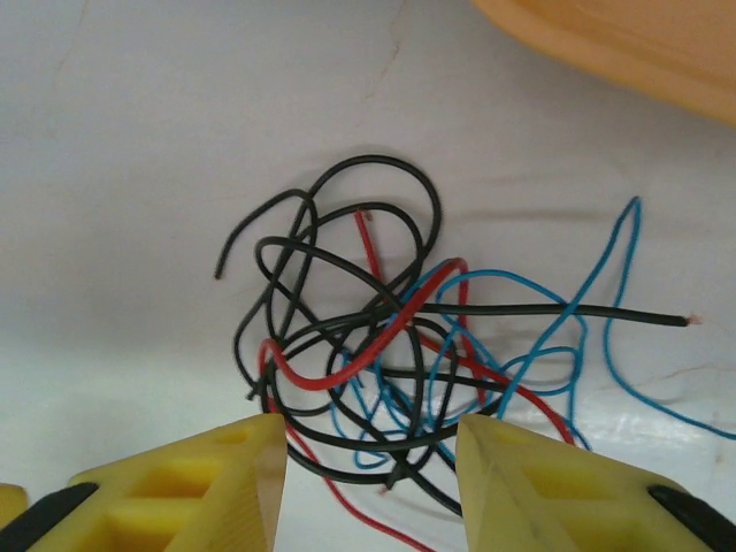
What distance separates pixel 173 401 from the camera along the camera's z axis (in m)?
0.259

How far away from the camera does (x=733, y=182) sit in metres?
0.139

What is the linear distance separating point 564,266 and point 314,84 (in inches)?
4.75

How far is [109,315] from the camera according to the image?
0.862ft

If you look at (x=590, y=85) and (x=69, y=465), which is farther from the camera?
(x=69, y=465)

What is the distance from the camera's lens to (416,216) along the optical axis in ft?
0.591

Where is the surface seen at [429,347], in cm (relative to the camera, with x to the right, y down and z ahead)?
(2.7, 3.0, 18.9)

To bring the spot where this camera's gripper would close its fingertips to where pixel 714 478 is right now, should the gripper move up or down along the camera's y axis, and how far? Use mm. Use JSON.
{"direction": "down", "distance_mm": 39}

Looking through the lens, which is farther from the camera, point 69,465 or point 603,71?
point 69,465

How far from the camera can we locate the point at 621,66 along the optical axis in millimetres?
90

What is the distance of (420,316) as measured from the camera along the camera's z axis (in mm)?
189

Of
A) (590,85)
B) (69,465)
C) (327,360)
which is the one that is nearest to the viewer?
(590,85)

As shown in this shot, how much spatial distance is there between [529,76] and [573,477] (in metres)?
0.132

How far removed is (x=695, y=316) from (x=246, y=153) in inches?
7.33

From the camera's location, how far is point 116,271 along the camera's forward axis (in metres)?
0.252

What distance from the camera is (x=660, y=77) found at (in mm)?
88

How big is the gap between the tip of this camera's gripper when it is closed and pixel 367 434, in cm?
12.5

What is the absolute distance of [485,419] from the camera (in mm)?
87

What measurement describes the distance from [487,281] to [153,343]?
0.188 m

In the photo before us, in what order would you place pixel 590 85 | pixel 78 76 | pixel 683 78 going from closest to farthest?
pixel 683 78 < pixel 590 85 < pixel 78 76

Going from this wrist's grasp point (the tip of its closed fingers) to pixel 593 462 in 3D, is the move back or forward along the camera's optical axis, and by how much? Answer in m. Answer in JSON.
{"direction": "back", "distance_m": 0.024}

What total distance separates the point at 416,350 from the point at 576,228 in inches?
2.92

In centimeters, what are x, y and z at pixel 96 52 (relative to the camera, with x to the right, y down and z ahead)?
(-13.4, -11.1, 22.2)

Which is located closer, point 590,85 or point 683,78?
point 683,78

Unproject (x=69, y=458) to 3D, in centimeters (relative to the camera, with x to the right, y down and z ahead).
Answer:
(-20.7, 12.7, 31.3)

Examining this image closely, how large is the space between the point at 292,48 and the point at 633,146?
0.133 metres

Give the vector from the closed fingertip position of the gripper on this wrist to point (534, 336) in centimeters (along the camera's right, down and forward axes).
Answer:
(6.3, -1.0, 8.0)
